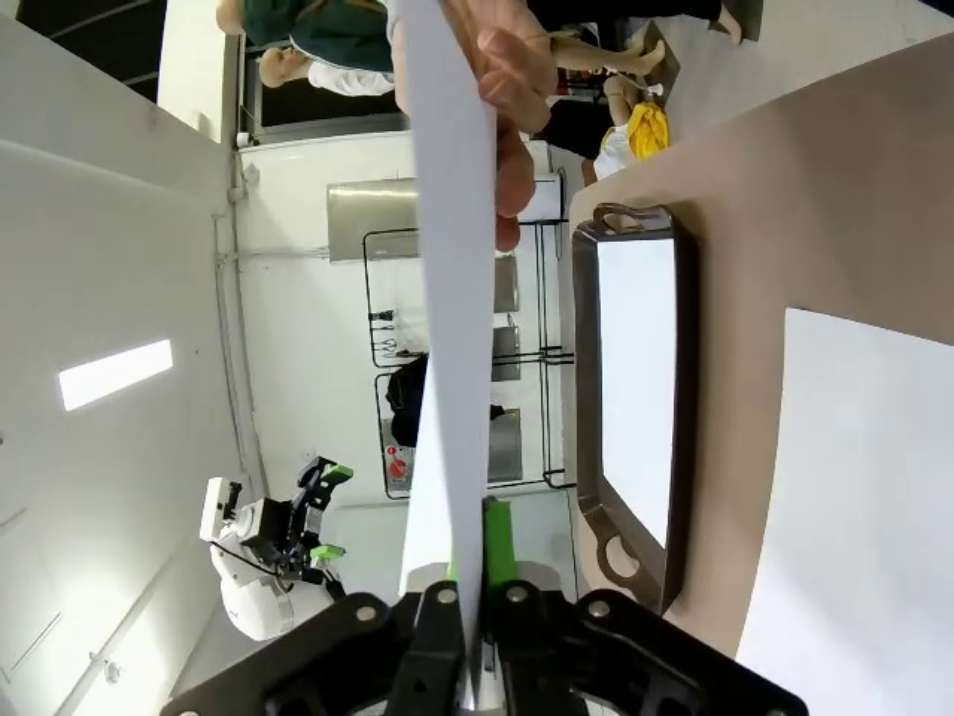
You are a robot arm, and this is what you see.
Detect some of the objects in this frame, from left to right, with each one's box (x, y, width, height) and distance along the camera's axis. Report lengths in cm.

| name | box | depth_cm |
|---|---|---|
| black wire rack | [362, 219, 213, 281] | 423.0 |
| black bag | [386, 355, 42, 93] | 410.7 |
| dark brown tray | [572, 204, 127, 411] | 58.5 |
| yellow cloth | [626, 103, 45, 57] | 196.3 |

